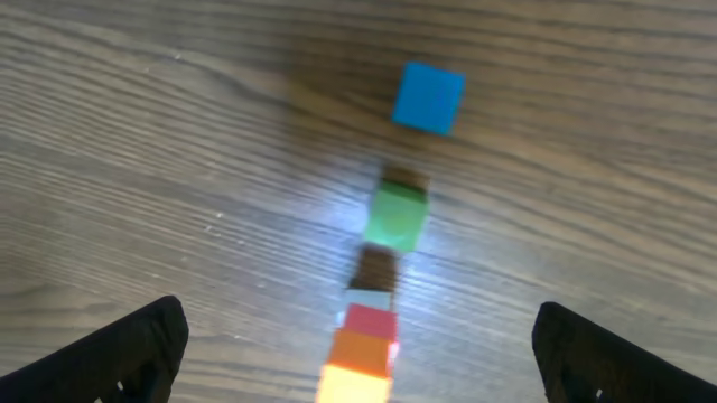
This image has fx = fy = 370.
Which has the lower depth value, the spot at pixel [269, 256] or the spot at pixel [497, 82]?
Answer: The closer one is the spot at pixel [497, 82].
How far back from the lens is the spot at pixel [393, 384]? Round it.
Answer: I'd estimate 9 in.
Along the viewing direction, how far away is the spot at pixel [44, 41]? Round it.
Answer: About 8 in.
Is the spot at pixel [20, 361] at a shallower depth than the spot at pixel [257, 178]?
Answer: No.
